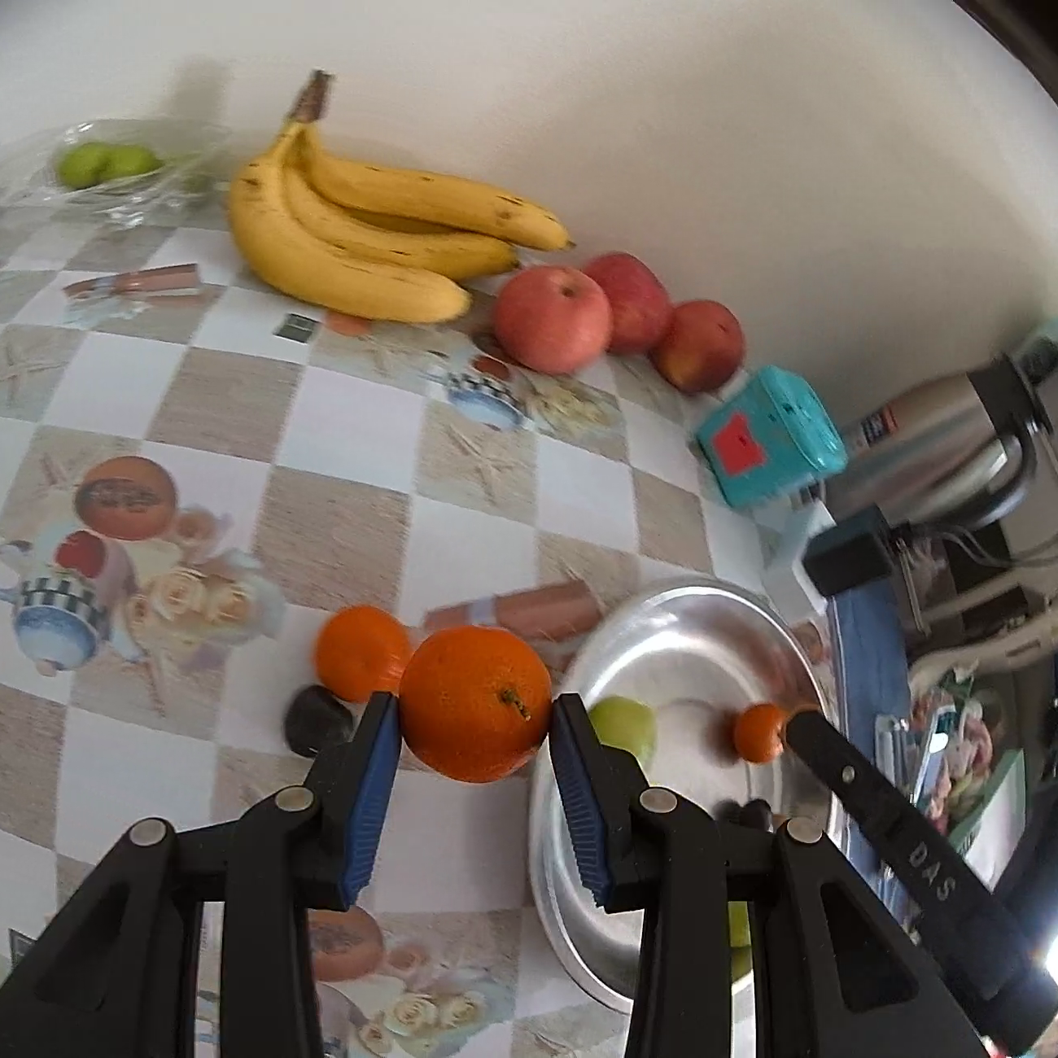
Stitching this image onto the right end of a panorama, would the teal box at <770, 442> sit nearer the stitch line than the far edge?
no

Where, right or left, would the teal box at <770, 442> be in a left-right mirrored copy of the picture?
left

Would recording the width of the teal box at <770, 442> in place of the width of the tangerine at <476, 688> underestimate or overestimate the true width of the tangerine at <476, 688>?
overestimate

